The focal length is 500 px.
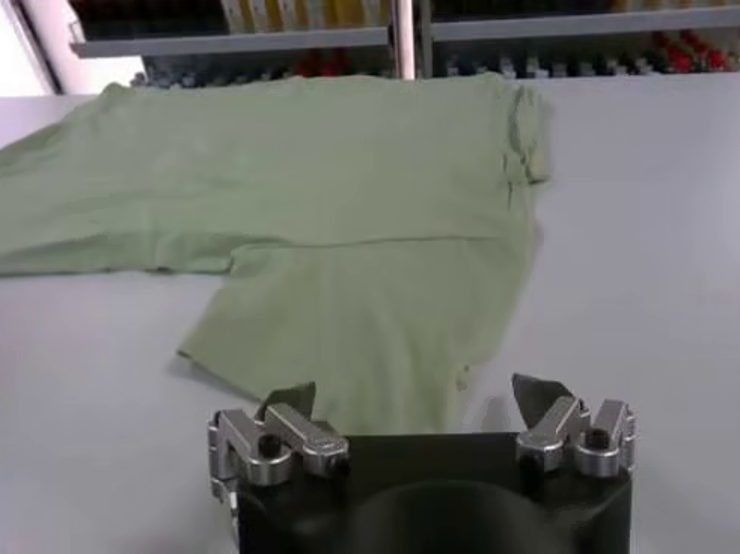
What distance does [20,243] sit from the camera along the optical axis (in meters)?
0.398

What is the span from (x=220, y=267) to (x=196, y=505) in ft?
0.553

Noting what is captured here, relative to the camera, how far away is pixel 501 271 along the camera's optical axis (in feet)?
1.018

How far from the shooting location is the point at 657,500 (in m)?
0.190

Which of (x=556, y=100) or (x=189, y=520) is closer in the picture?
(x=189, y=520)

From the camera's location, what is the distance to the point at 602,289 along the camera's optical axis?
28.9 cm

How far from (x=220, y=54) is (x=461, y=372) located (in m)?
1.601

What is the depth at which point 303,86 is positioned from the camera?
64.3cm

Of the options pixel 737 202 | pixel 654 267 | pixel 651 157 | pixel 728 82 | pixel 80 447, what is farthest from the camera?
pixel 728 82

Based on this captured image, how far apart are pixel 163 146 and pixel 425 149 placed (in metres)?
0.277

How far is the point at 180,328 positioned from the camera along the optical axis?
0.996 feet

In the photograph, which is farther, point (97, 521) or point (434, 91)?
point (434, 91)

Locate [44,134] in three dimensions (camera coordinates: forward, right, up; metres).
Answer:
(0.592, -0.367, 0.161)

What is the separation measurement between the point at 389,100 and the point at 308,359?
40.1 cm

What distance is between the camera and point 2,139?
606mm

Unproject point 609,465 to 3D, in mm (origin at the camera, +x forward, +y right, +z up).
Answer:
(143, 72, -56)

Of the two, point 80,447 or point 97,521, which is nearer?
point 97,521

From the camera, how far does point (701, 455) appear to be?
0.202 meters

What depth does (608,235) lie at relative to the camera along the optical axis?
33.0 centimetres

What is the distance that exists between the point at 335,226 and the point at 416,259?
7.6 centimetres

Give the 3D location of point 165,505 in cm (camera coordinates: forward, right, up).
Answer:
(21.6, -8.7, -9.7)

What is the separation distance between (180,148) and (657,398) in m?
0.485

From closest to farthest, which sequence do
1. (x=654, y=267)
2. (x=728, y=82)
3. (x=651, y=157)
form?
(x=654, y=267) < (x=651, y=157) < (x=728, y=82)
